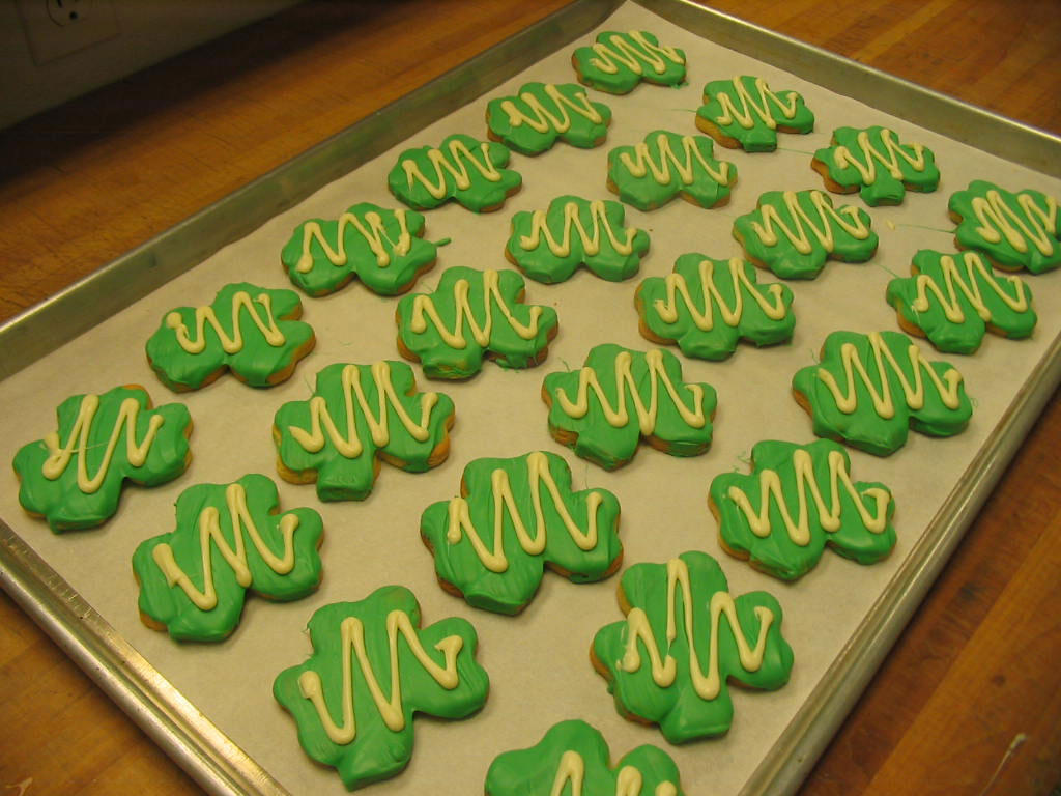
- Please tell me the depth of the cream colored icing squiggle at (372, 683) as seen from the camera.
A) 179mm
B) 320mm
C) 571mm
- C
- The point at (24, 511) or the point at (1041, 304), farther from camera?
A) the point at (1041, 304)
B) the point at (24, 511)
- A
- depth of the shamrock-shaped cookie at (520, 532)
A) 404mm
B) 621mm
C) 954mm
- B
- Work out how far the point at (849, 499) is from the camera's viewpoint.
A) 1415mm
B) 2103mm
C) 952mm
D) 641mm
- D
- How far does the shamrock-shaped cookie at (520, 532) sit from the cream colored icing squiggle at (372, 683)?
A) 873mm
B) 421mm
C) 203mm
D) 98mm
- D
- What is the Euclidean distance between the point at (1041, 304) and the point at (849, 499)?
A) 201mm
B) 121mm
- A
